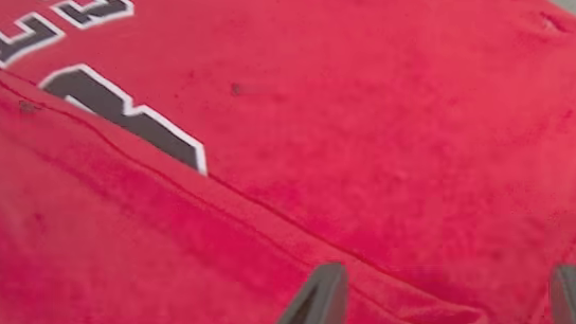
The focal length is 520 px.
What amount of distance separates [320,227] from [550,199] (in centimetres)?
8.4

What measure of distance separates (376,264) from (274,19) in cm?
11.8

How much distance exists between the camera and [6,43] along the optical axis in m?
0.26

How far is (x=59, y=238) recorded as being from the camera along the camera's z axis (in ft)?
0.67

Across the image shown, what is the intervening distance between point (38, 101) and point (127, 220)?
6.5 centimetres

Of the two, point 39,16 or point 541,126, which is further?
point 39,16

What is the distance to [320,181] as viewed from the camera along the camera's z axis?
0.651 feet

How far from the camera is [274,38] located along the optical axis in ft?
0.77

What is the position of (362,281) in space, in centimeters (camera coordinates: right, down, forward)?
(2.4, 3.9, 17.3)

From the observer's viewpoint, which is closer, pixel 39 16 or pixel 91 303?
pixel 91 303

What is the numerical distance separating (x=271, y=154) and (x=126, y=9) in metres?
0.10

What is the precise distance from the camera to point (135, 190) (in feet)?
0.68

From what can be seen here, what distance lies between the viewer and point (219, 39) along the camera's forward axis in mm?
240

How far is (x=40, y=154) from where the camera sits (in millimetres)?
219

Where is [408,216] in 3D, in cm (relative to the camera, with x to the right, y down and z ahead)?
(4.2, 1.9, 18.5)

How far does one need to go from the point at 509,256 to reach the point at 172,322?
115mm

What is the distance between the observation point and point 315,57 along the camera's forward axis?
227 millimetres

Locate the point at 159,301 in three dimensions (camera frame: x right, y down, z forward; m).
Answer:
(-0.041, 0.046, 0.187)

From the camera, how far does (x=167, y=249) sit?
0.19 metres
